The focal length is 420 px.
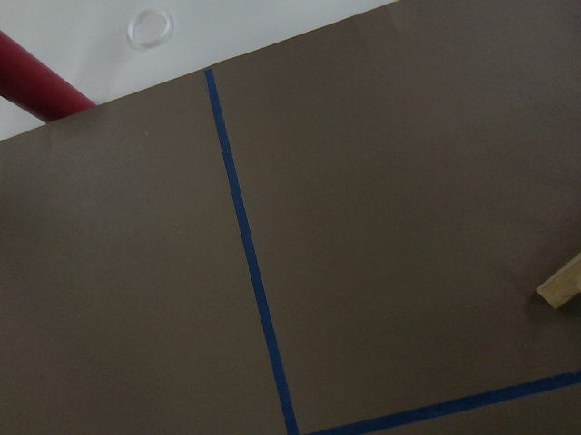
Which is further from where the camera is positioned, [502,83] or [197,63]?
[197,63]

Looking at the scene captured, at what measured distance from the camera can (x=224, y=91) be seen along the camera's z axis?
50.0 cm

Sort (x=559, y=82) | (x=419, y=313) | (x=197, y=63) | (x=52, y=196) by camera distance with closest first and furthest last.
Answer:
1. (x=419, y=313)
2. (x=559, y=82)
3. (x=52, y=196)
4. (x=197, y=63)

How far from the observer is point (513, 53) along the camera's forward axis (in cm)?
44.9

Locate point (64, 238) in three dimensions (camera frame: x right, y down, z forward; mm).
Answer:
(-257, 22, 480)

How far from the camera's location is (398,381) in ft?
1.215

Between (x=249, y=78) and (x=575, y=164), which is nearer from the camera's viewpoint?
(x=575, y=164)

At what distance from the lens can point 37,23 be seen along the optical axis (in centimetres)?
62.7

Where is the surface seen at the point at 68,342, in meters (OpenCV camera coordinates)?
(-0.233, 0.129, 0.441)

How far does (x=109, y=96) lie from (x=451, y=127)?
0.430m

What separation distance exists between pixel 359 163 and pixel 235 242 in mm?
154

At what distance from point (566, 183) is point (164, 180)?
1.348 feet

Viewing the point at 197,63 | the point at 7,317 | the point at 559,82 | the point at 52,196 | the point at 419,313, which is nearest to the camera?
the point at 419,313

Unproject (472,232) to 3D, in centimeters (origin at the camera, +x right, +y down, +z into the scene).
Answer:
(17.2, 1.2, 39.8)

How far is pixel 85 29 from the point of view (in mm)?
603

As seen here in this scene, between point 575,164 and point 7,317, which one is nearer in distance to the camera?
point 575,164

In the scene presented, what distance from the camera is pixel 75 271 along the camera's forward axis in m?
0.465

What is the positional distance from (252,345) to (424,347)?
0.158 meters

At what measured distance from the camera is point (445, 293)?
1.263ft

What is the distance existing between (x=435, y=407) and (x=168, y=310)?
267 mm

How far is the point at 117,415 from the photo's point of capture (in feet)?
1.338

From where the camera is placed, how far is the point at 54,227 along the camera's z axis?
1.598 ft

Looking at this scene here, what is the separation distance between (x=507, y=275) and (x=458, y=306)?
0.053 metres
